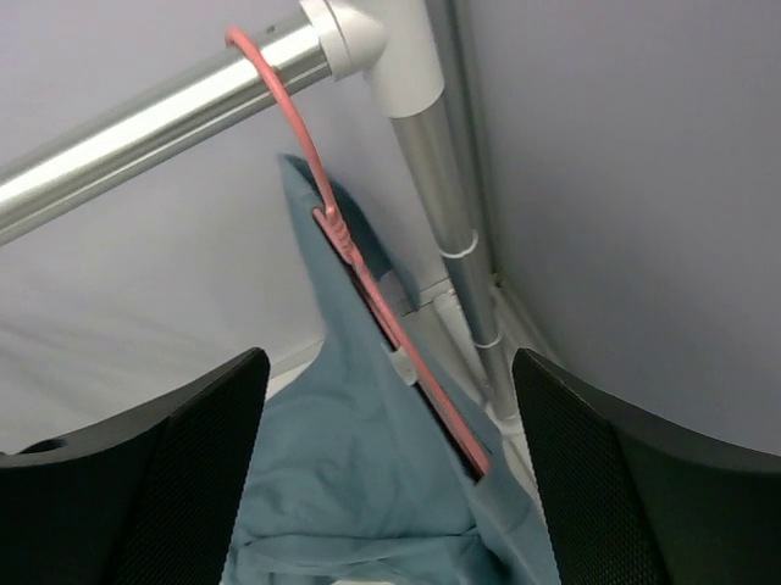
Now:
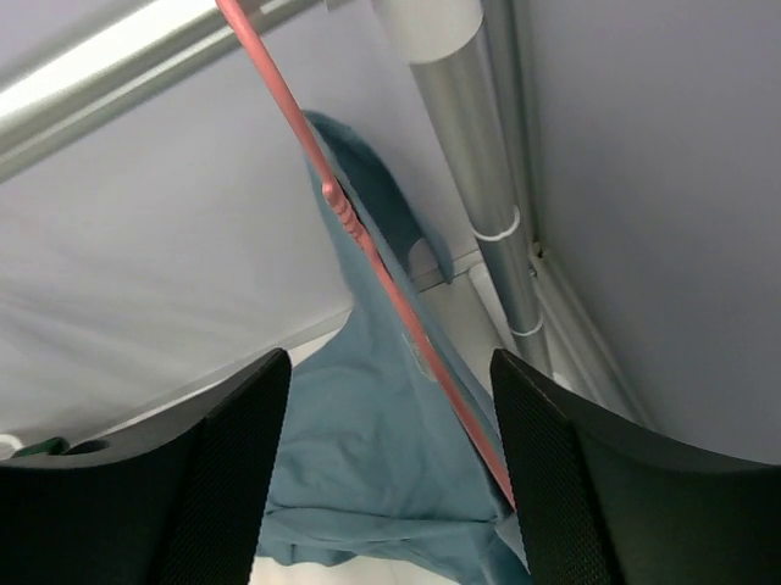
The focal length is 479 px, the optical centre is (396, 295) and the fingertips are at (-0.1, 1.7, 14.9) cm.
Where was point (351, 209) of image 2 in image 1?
[346, 228]
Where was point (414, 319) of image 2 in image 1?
[399, 329]
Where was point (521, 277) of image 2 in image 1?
[482, 295]
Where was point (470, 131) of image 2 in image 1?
[436, 168]
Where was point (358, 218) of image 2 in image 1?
[350, 236]
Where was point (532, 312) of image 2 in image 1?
[492, 326]
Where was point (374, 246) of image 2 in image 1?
[362, 261]
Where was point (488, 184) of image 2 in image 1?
[451, 210]
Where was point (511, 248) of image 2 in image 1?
[473, 268]
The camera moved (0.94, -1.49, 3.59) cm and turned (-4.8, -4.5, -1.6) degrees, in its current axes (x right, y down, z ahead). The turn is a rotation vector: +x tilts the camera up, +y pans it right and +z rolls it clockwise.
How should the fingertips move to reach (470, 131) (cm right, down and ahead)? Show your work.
Match in image 1: (436, 168)
Lens distortion: small
Without the rotation = (436, 168) rotated by (4.8, 4.5, 1.6) degrees = (480, 124)
Disparity in x = 480 − 470 = 10 px
Pixels from centre = 480 − 396 = 84 px
Depth = (focal length × move right − pixels from centre × move ahead) ÷ disparity = (479 × 0.94 − 84 × 3.59) ÷ 10 = (450.26 − 301.56) ÷ 10 = 148.7 ÷ 10 = 14.9 cm
Right of the camera = (x − centre x) × depth ÷ focal length = (470 − 396) × 14.9 ÷ 479 = 2.3 cm
Down from the camera = (y − centre y) × depth ÷ focal length = (131 − 295) × 14.9 ÷ 479 = -5.1 cm
From the fingertips = (right, down, depth) − fingertips = (2.3, -5.1, 14.9) − (-0.1, 1.7, 14.9) = (2.4, -6.8, 0.0) cm
Between the fingers? no
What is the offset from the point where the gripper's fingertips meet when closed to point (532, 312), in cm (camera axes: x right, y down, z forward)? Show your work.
Match in image 1: (492, 326)
Lens distortion: small
Without the rotation = (492, 326) rotated by (4.8, 4.5, 1.6) degrees = (531, 289)
Disparity in y = 289 − 312 = -23 px
Pixels from centre = 289 − 295 = -6 px
Depth = (focal length × move down − pixels from centre × move ahead) ÷ disparity = (479 × (-1.49) − (-6) × 3.59) ÷ (-23) = (-713.71 − (-21.54)) ÷ (-23) = -692.17 ÷ (-23) = 30.1 cm
Right of the camera = (x − centre x) × depth ÷ focal length = (532 − 396) × 30.1 ÷ 479 = 8.5 cm
Down from the camera = (y − centre y) × depth ÷ focal length = (312 − 295) × 30.1 ÷ 479 = 1.1 cm
From the fingertips = (right, down, depth) − fingertips = (8.5, 1.1, 30.1) − (-0.1, 1.7, 14.9) = (8.6, -0.6, 15.2) cm
Between the fingers? no
